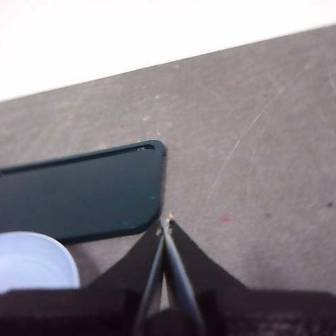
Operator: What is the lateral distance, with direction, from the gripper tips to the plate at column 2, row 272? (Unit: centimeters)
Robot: Left 15.2 centimeters
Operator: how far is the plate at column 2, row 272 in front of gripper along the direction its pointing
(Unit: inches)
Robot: 5.4 inches
